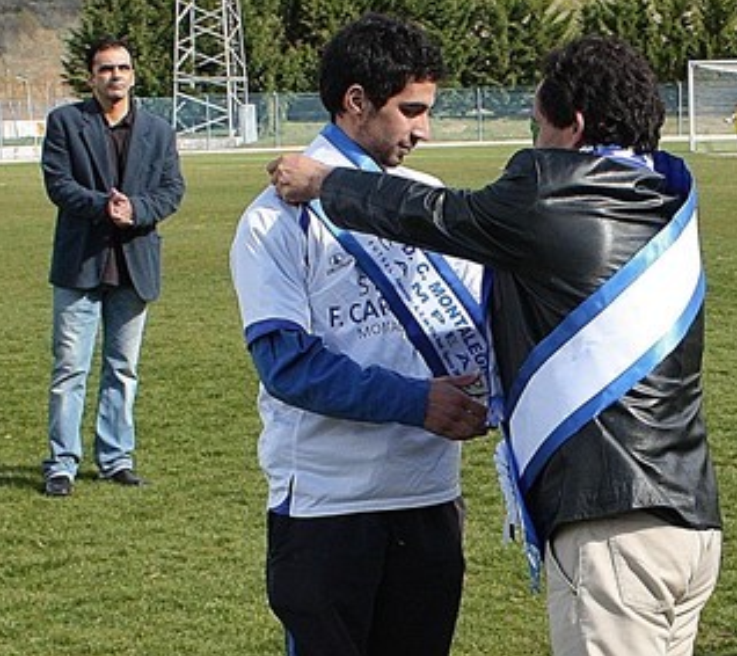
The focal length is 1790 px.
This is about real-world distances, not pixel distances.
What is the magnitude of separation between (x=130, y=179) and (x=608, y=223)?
5905mm

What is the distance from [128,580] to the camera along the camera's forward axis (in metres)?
7.21

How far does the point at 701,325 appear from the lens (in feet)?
11.9

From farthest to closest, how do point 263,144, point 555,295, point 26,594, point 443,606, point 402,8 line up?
point 402,8
point 263,144
point 26,594
point 443,606
point 555,295

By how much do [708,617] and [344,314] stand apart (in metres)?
3.09

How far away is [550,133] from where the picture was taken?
353 cm

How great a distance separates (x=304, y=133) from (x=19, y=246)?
4615 cm

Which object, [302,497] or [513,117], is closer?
[302,497]

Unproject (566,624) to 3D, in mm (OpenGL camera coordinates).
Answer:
(380, -571, -3456)

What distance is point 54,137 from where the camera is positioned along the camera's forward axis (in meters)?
9.08

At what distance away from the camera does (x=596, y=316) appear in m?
3.40

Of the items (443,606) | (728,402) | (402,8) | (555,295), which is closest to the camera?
(555,295)

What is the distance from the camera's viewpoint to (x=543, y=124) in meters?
3.55

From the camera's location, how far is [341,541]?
393 cm

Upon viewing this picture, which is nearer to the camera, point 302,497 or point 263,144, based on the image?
point 302,497

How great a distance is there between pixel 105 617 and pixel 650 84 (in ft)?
12.6

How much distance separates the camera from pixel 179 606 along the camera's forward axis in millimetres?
6823

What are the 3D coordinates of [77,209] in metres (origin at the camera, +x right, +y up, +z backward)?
(-1.45, 0.59, -8.84)

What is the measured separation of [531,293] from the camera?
3.48 meters

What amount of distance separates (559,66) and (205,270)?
1637 cm

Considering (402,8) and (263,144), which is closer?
(263,144)

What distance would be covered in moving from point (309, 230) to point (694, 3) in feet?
246

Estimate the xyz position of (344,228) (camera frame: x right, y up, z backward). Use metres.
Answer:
(-0.05, 0.20, -3.67)
